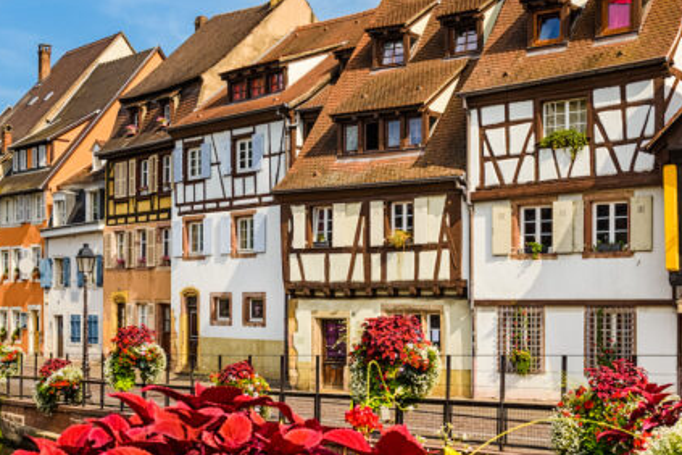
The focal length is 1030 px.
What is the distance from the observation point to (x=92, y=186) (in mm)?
40622

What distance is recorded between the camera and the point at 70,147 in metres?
43.7

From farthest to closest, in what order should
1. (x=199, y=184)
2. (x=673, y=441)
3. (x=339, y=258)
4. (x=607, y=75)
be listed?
(x=199, y=184), (x=339, y=258), (x=607, y=75), (x=673, y=441)

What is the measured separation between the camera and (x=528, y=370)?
2413 centimetres

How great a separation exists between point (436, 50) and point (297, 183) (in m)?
5.39

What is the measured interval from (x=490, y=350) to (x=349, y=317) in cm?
469

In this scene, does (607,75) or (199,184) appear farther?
(199,184)

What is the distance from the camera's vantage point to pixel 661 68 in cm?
2275

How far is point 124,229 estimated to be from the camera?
127 feet

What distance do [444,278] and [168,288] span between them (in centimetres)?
1308

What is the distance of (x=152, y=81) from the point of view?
4114 centimetres

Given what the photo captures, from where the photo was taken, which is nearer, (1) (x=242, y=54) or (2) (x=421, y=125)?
(2) (x=421, y=125)

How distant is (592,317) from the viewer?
77.4 feet

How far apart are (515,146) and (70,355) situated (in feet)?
75.8

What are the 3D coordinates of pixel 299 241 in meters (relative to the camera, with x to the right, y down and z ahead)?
(-1.18, 0.41, 29.58)

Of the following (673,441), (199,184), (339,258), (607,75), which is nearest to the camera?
(673,441)

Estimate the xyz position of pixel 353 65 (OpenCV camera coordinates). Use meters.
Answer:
(0.40, -4.78, 30.96)

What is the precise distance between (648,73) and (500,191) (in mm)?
4499

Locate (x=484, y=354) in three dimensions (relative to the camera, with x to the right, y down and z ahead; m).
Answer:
(3.55, 3.13, 25.19)

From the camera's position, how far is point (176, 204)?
1391 inches

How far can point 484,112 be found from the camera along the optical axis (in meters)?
25.7

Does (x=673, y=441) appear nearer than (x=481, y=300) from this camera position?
Yes

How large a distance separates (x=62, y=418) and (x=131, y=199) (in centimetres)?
1480
